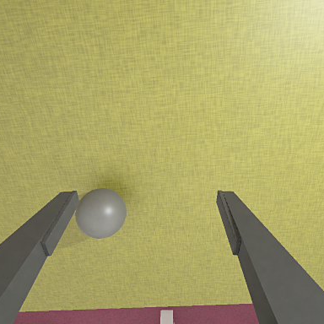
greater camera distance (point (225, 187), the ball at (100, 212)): Point (225, 187)
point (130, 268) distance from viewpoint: 38.6cm
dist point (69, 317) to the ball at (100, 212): 200.8cm
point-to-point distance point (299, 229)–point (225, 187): 14.5cm
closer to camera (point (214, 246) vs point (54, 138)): Point (54, 138)
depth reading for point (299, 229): 34.1cm
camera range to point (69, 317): 176.0cm
